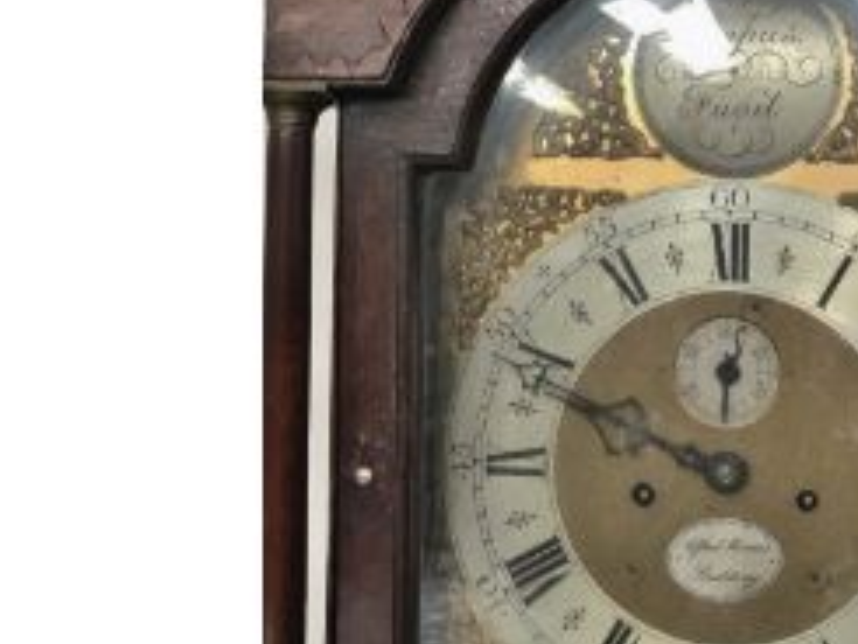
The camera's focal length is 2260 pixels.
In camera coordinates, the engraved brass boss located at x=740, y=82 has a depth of 1134 millimeters.
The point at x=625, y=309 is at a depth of 1133 millimeters.
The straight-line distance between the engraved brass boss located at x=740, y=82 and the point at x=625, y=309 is 128 millimeters.
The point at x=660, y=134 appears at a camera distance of 1137 millimeters.
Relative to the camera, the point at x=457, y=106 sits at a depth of 1131 millimeters.
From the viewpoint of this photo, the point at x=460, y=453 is 1137 millimeters away.
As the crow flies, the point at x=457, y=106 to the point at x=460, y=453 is 174 millimeters.
